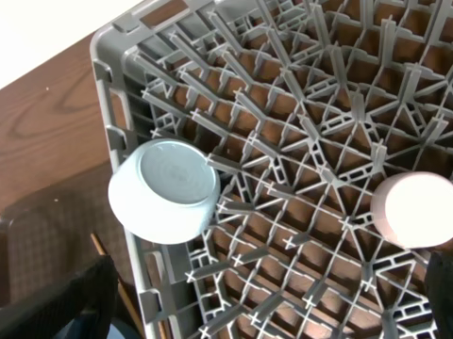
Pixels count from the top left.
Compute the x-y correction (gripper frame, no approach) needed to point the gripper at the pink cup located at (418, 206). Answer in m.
right by 0.113; down by 0.056
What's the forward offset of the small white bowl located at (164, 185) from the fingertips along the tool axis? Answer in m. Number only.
0.191
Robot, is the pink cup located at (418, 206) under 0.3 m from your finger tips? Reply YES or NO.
YES
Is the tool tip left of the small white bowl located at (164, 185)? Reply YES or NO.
NO
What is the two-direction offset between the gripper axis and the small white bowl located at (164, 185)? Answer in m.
left by 0.107; down by 0.068
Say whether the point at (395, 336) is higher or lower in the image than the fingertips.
lower
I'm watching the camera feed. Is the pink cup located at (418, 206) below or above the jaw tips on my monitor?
above
